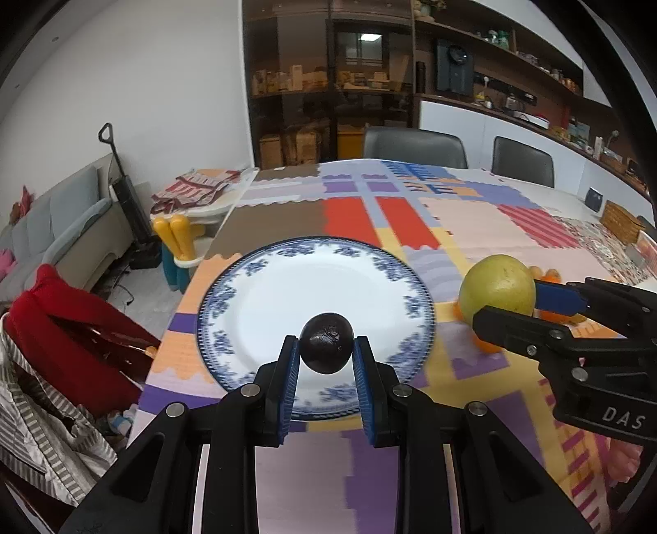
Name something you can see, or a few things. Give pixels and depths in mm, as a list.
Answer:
- blue-rimmed white plate (255, 304): 239 mm
- dark round plum (327, 348): 113 mm

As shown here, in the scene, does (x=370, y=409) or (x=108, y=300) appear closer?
(x=370, y=409)

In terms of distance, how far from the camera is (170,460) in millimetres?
44

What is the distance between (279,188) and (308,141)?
2.970 feet

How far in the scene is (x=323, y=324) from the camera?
0.118 meters

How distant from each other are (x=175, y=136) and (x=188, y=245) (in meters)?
0.853

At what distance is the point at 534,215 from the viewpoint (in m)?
0.427

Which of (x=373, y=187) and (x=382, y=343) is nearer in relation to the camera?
(x=382, y=343)

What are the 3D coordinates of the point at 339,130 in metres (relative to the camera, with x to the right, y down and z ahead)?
(0.070, -0.771, 1.143)

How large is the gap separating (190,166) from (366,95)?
1.202m

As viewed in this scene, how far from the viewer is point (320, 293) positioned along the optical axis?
9.83 inches

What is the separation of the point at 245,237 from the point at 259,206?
11.0cm

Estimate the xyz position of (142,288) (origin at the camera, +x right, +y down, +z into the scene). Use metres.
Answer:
(-1.232, 0.063, 1.375)

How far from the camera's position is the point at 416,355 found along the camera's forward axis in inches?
7.09

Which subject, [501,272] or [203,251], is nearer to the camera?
[501,272]

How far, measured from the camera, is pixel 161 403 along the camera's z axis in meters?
0.153

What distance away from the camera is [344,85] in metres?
0.988

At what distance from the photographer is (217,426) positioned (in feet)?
0.200
